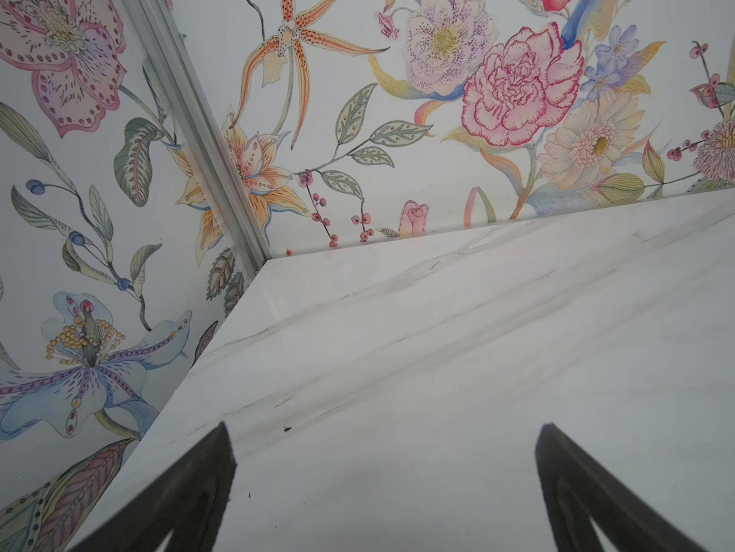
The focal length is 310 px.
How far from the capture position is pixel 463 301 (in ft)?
1.062

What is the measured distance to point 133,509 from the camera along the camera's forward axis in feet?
0.226

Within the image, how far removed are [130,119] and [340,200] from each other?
27.1 centimetres

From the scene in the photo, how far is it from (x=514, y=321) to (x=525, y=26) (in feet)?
1.141

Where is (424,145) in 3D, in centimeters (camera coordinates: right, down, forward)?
(8.5, -18.0, 45.0)

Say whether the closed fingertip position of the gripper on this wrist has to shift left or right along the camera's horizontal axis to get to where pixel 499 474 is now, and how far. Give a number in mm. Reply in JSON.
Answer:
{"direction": "right", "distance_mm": 77}

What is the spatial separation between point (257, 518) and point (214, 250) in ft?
1.197

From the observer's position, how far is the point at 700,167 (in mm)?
414

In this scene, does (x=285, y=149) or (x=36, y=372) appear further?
(x=285, y=149)

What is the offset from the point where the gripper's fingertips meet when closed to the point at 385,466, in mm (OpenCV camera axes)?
(8, 71, 116)

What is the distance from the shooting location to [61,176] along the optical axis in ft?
0.982

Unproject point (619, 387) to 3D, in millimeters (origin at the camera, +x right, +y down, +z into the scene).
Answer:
(181, 74, 213)

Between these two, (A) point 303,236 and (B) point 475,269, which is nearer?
(B) point 475,269

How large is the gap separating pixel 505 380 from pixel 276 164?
16.68 inches

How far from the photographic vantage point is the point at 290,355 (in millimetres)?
322

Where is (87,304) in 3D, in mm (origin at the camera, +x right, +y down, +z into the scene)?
(-265, 25, 311)

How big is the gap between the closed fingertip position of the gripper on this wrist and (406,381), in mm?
173

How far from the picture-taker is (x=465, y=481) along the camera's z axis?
192mm

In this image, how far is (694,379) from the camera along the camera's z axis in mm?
203

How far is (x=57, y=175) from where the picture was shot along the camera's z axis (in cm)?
29.6

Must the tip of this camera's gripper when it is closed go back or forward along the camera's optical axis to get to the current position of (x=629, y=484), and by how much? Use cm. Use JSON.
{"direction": "forward", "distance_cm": 7.3}

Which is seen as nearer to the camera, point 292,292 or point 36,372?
point 36,372

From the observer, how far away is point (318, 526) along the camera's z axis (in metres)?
0.193

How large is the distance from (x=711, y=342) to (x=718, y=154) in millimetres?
365

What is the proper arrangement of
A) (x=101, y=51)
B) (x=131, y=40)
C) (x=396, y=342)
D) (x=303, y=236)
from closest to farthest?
(x=396, y=342), (x=101, y=51), (x=131, y=40), (x=303, y=236)

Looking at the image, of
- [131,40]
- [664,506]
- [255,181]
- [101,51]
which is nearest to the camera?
[664,506]

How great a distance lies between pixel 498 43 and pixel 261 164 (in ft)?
1.206
